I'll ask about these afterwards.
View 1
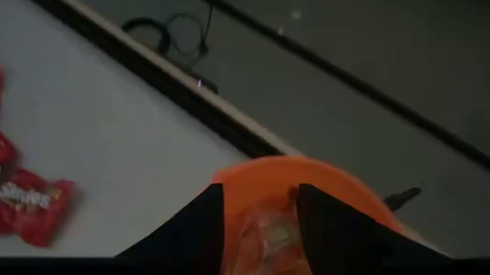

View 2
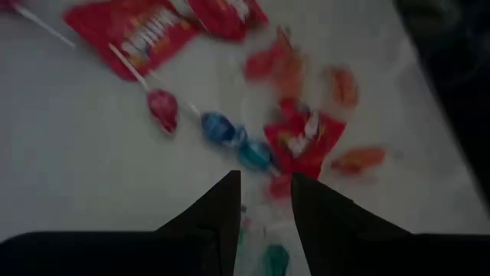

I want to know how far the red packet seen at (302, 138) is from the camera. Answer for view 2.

0.18 metres

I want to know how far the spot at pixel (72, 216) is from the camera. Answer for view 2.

0.16 metres

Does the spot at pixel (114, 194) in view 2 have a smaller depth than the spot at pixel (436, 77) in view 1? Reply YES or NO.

YES

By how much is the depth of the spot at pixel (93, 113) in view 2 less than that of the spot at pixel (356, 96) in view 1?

1.31 metres

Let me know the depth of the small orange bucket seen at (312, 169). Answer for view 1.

0.22 metres

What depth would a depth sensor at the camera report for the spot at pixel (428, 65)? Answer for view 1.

1.65 metres

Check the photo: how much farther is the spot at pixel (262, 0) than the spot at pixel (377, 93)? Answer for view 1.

0.26 metres

